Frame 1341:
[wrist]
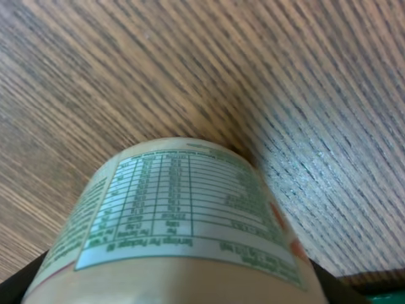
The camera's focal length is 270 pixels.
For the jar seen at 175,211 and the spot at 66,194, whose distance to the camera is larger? The spot at 66,194.
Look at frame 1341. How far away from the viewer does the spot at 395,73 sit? Roughly 0.082 metres.
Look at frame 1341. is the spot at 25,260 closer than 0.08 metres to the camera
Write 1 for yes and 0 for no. 0
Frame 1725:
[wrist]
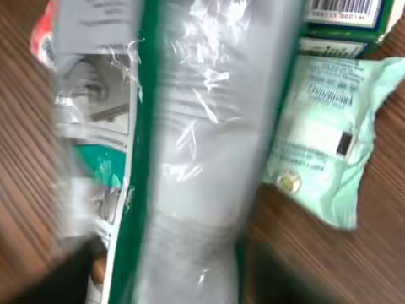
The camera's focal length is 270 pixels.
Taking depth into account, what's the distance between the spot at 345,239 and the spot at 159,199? Roughly 0.111 metres.
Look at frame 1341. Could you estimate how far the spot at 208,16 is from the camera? Roughly 0.072 metres.
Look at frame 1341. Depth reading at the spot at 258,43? Roughly 0.076 metres.
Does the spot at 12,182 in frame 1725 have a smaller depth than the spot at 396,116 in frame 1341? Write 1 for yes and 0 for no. 0
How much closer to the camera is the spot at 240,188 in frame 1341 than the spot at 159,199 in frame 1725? 0.050 metres.
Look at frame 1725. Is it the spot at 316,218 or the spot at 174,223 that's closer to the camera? The spot at 174,223.
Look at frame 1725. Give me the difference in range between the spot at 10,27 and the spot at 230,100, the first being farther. Roughly 0.069 metres.
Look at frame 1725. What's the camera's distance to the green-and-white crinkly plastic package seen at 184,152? Roughly 0.123 metres.
